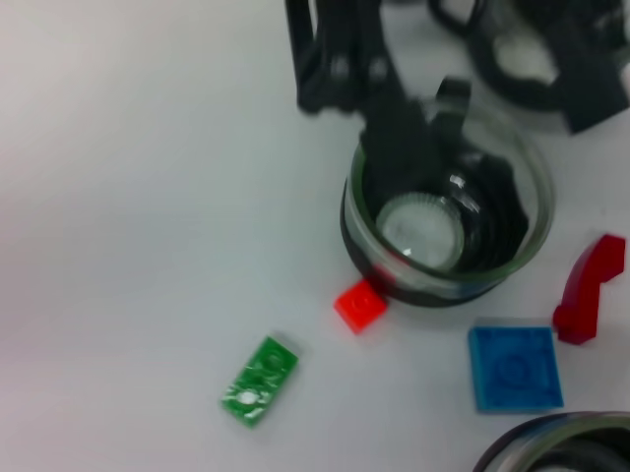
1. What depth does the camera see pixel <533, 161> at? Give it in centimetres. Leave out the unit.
23.6
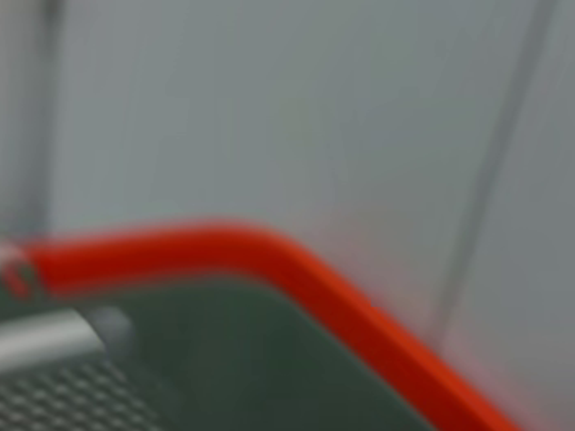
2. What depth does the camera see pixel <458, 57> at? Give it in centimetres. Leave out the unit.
40.4
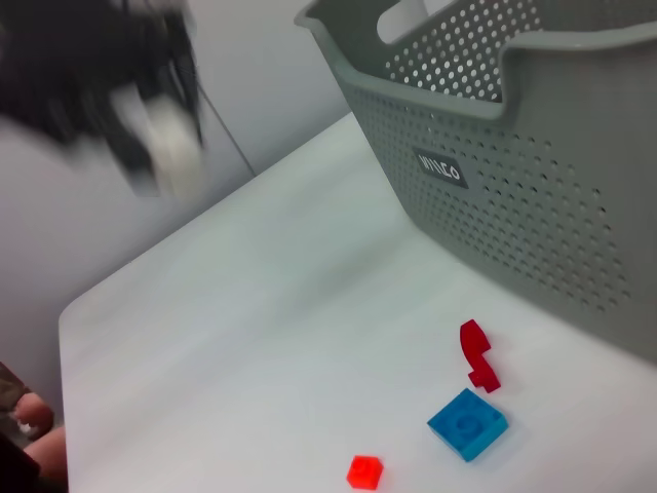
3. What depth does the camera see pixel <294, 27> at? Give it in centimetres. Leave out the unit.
78.8
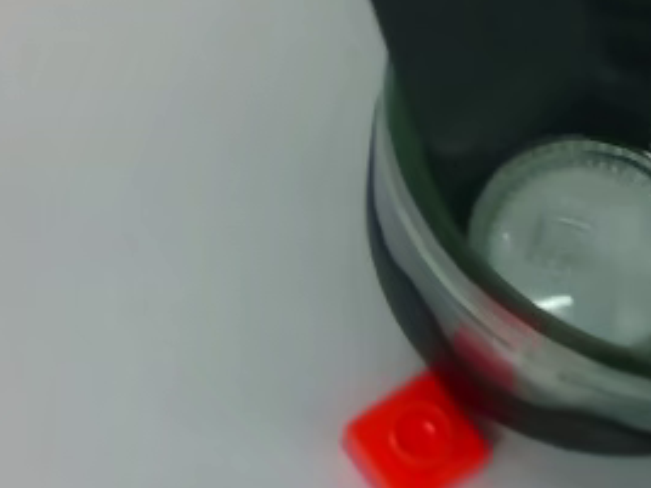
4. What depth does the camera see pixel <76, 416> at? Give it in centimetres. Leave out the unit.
22.1
